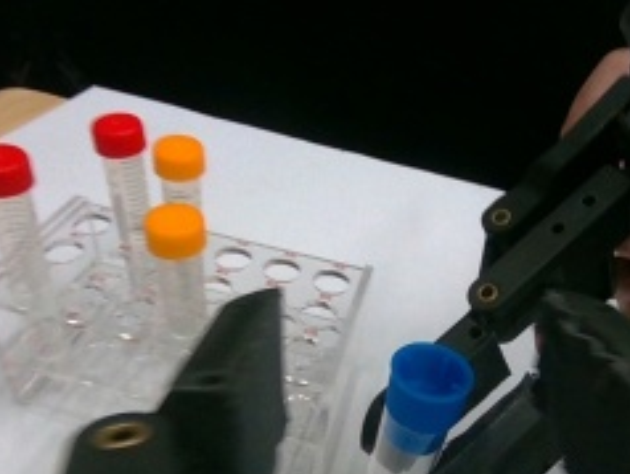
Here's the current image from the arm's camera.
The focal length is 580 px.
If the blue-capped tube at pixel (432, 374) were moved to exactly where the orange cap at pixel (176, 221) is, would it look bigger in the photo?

No.

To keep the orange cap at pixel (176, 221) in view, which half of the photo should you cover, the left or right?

Right.

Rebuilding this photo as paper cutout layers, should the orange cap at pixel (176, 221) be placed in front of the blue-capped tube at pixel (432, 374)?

No.

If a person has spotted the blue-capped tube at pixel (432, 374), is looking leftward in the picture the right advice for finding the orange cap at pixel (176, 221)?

Yes.

